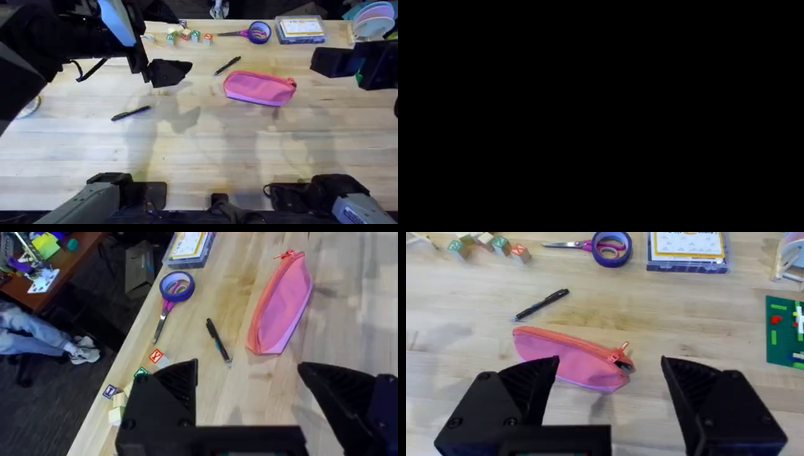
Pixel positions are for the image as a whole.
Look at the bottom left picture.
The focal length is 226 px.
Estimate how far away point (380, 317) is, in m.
0.429
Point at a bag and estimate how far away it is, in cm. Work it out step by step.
Position in the image: (280, 304)
Opposite edges: (259, 355), (304, 252)
Span in the image = sqrt((304 - 259)^2 + (355 - 252)^2) = 112 px
Real span ≈ 22.5 cm
Depth = focal length * real span / span in the image = 226 * 22.5 / 112 = 45.4 cm
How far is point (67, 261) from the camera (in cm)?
133.6
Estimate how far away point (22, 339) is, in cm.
149.8
